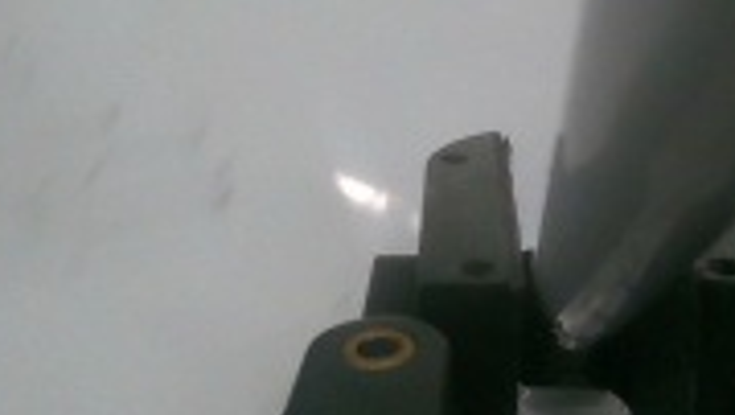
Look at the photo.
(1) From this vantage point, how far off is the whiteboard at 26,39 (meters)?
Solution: The estimated depth of the whiteboard at 26,39 from the camera is 0.183 m.
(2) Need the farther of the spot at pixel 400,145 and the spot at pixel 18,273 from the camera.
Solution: Of the spot at pixel 400,145 and the spot at pixel 18,273, the more remote from the camera is the spot at pixel 18,273.
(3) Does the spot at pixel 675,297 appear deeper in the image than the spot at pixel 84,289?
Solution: Nope.
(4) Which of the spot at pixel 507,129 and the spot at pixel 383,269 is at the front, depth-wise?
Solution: When the spot at pixel 507,129 and the spot at pixel 383,269 are compared by distance to the camera, the closer is the spot at pixel 383,269.
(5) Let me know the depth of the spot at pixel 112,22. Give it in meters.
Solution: Looking through the camera, the spot at pixel 112,22 is about 0.173 m away.
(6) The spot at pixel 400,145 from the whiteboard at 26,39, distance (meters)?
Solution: A straight line from the spot at pixel 400,145 to the whiteboard at 26,39 would be 0.088 m long.
